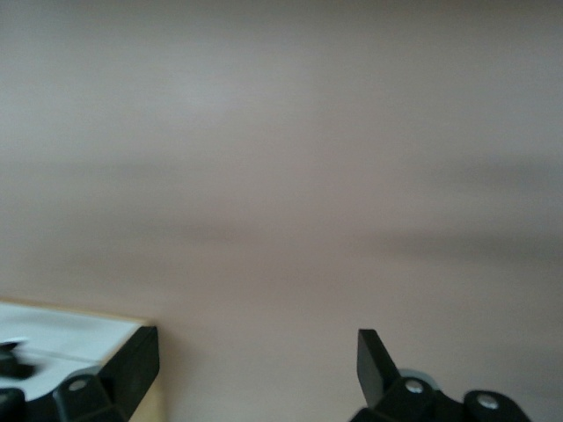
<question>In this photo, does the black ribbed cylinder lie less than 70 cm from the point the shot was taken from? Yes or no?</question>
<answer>I'd need a view that shows the black ribbed cylinder, and this one doesn't.</answer>
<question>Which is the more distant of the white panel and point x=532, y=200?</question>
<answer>The white panel lies farther out.</answer>
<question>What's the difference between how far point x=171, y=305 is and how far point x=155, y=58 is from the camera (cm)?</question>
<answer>Point x=171, y=305 sits 10.2 cm further back.</answer>
